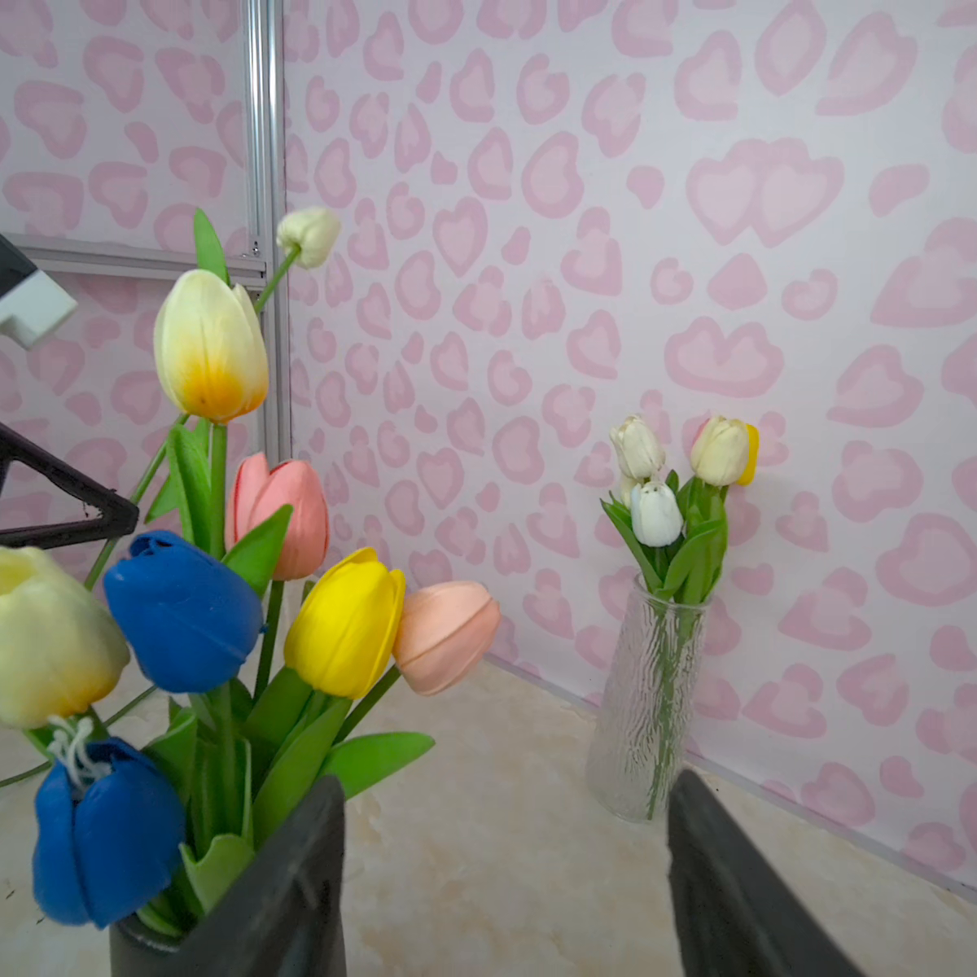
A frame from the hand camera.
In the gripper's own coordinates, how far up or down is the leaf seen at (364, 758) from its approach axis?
The up/down offset of the leaf seen at (364, 758) from the tool axis, in the gripper's frame, is 8.0 cm down.
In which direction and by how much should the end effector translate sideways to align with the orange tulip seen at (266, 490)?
Roughly 8.4 cm left for the orange tulip seen at (266, 490).
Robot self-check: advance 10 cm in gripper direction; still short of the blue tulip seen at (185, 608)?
Nope
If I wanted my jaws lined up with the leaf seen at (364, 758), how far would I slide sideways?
From here, 4.8 cm left.
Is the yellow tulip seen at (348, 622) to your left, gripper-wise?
Yep
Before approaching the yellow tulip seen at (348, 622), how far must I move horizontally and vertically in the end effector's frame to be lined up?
To center the yellow tulip seen at (348, 622) on the tool axis, the gripper moves 4.9 cm left and 2.9 cm down.
